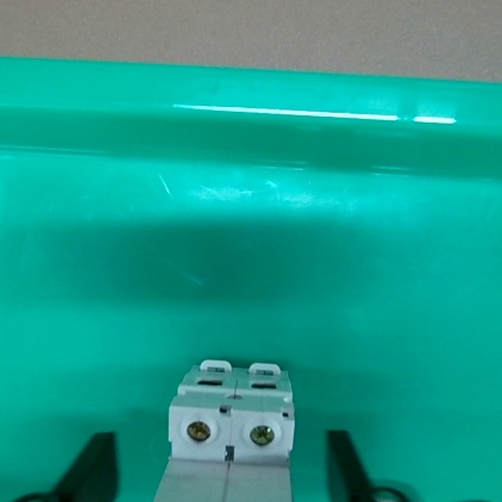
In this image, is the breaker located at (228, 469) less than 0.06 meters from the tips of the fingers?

Yes

